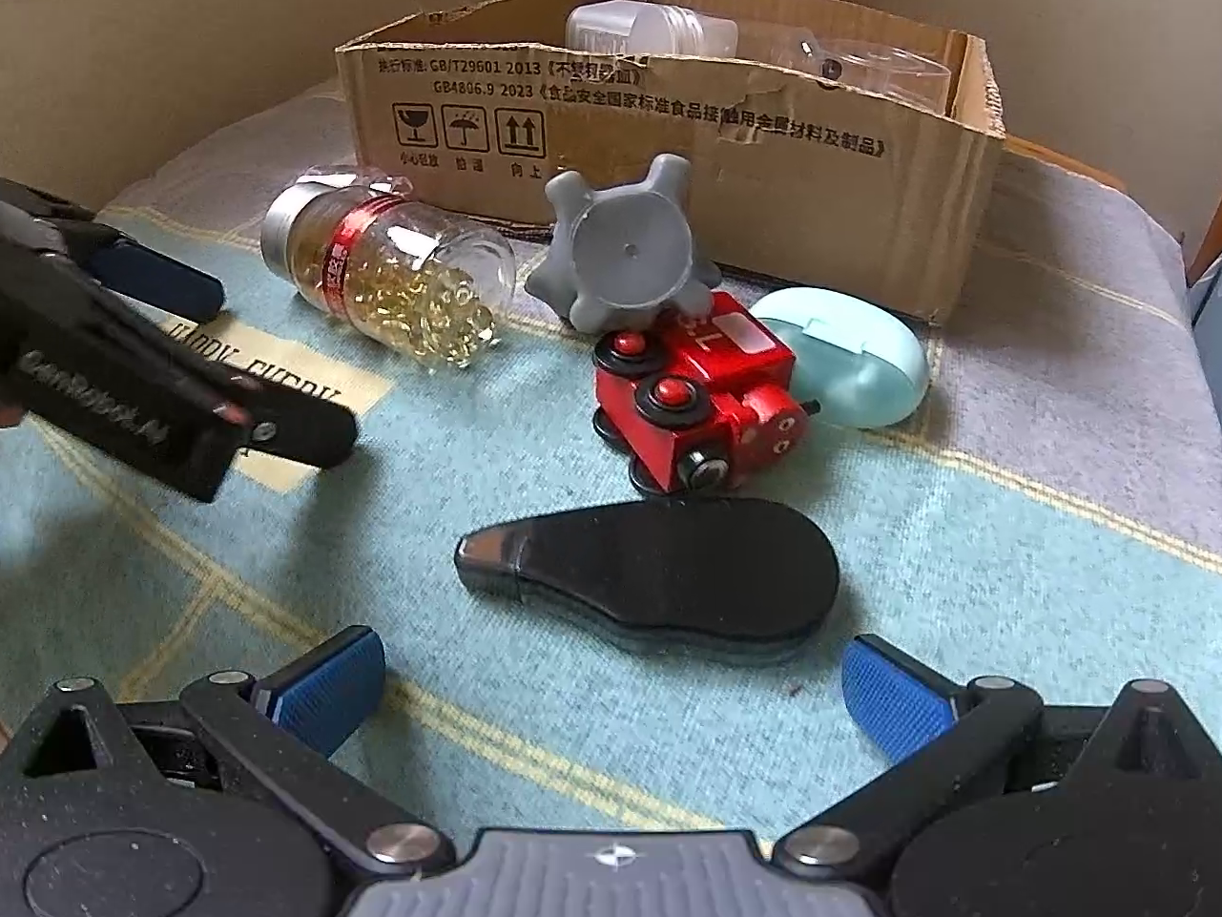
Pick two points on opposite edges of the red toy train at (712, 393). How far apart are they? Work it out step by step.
True span ≈ 5.5 cm
Endpoints: (602, 438), (793, 361)
Span in pixels = sqrt((793 - 602)^2 + (438 - 361)^2) = 206 px
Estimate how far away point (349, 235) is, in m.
0.200
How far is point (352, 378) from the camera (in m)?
0.215
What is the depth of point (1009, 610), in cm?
16.0
